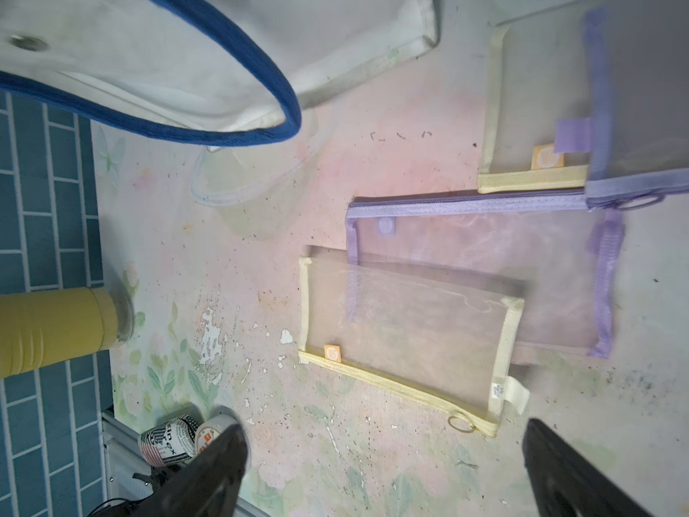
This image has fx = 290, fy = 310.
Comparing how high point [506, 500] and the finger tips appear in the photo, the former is lower.
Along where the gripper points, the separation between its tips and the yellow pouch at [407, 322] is 171mm.
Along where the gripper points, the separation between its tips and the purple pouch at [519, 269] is 151mm.
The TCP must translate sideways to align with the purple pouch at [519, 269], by 115mm right.
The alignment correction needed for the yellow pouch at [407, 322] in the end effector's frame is 28mm right and 85mm down.
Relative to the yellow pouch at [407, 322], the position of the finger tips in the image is lower.
